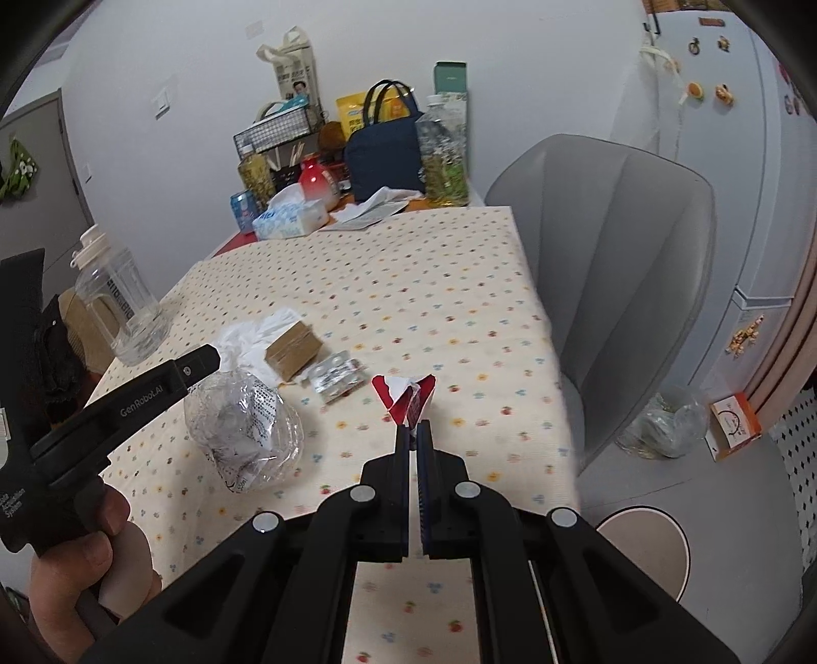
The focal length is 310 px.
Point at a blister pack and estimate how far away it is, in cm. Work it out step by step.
Location: (337, 378)
Edges: (313, 389), (359, 362)
Apparent span = √((359 − 313)² + (389 − 362)²) = 53 px
Actual span ≈ 4.3 cm
Distance = focal length × actual span ÷ apparent span = 310 × 4.3 ÷ 53 = 25.2 cm
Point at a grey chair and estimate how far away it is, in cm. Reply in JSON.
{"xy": [613, 286], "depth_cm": 43.4}
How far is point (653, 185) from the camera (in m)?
0.32
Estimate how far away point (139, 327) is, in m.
0.35
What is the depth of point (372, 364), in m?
0.28
